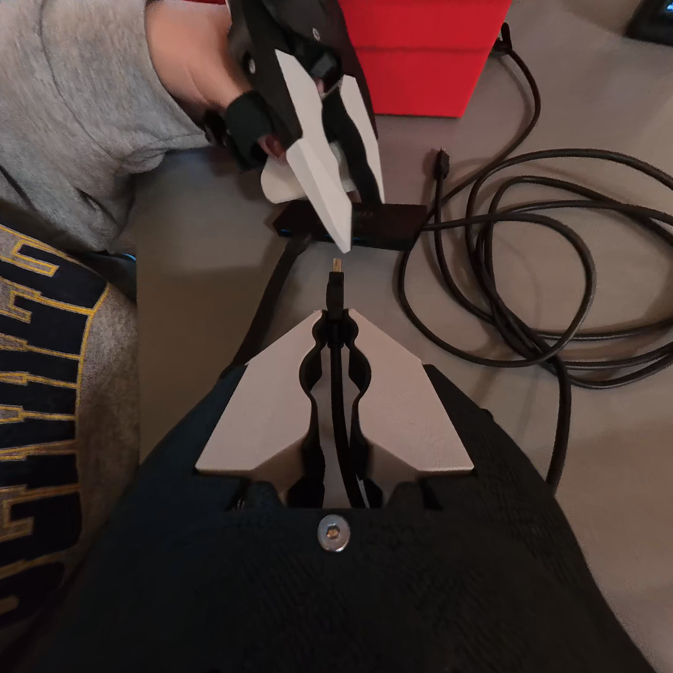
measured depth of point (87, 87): 18.3 cm.
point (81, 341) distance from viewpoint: 22.1 cm.
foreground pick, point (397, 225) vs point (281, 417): Point (281, 417).
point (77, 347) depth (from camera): 21.8 cm.
